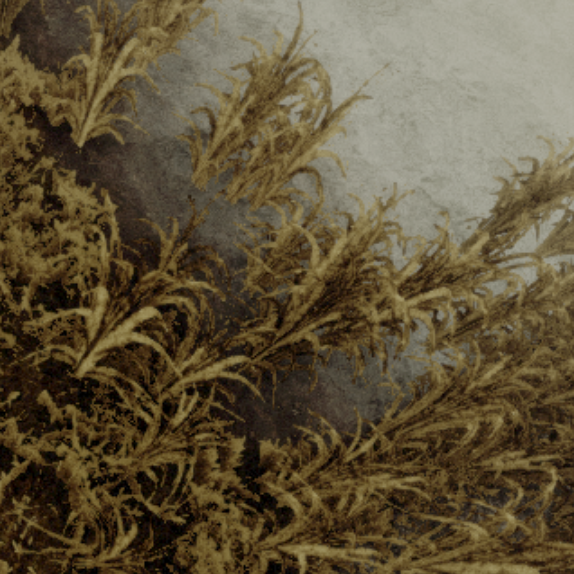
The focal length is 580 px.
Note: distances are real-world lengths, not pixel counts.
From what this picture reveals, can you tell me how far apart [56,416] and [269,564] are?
6.43 ft

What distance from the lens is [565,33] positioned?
1267 centimetres

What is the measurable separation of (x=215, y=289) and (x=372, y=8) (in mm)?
7519

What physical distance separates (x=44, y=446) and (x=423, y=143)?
21.3 feet

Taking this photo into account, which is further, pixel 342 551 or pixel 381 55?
pixel 381 55

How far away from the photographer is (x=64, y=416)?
163 inches

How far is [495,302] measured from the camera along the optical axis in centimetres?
563

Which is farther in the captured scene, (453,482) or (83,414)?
(453,482)

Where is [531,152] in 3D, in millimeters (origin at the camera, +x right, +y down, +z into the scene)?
(3755, -2118, 9660)

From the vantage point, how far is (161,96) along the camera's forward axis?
617 cm

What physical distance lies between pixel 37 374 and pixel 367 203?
4.40m

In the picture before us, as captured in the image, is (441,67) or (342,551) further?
(441,67)

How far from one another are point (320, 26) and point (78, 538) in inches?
291

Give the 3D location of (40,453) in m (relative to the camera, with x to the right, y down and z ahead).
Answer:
(-1.81, 1.22, 4.01)

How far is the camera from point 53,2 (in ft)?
19.5

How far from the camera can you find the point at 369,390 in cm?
584

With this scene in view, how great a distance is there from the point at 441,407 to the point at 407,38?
22.0 feet

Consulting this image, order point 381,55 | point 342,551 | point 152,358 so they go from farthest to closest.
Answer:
point 381,55 > point 152,358 > point 342,551

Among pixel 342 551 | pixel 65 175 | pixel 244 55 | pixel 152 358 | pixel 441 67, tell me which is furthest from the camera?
pixel 441 67

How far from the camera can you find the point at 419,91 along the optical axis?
888 centimetres

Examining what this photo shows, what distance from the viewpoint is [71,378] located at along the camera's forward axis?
435cm

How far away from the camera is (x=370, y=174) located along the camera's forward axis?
7.41 metres

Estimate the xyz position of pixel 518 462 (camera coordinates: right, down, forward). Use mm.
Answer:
(1789, 1391, 4861)
